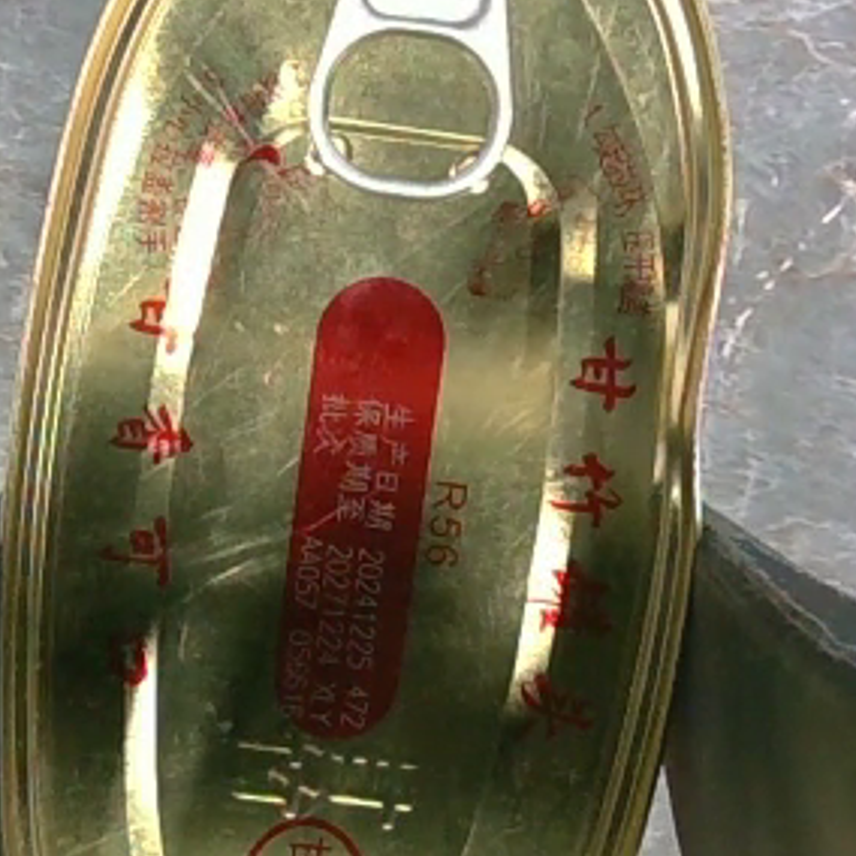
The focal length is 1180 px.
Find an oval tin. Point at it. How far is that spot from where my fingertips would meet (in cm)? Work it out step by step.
Where the fingertips would meet: at (344, 528), depth ≈ 14.9 cm
Oval tin: at (348, 510), depth ≈ 12.5 cm
Forward = object depth - fingertip depth = 12.5 - 14.9 = -2.4 cm
Right of the fingertips ≈ 0.1 cm
Down from the fingertips ≈ -0.5 cm
Distance = sqrt(forward^2 + right^2 + down^2) = sqrt((-2.4)^2 + 0.1^2 + (-0.5)^2) = 2.5 cm
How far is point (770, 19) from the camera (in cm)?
21.9
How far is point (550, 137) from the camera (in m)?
0.12
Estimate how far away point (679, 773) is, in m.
0.13
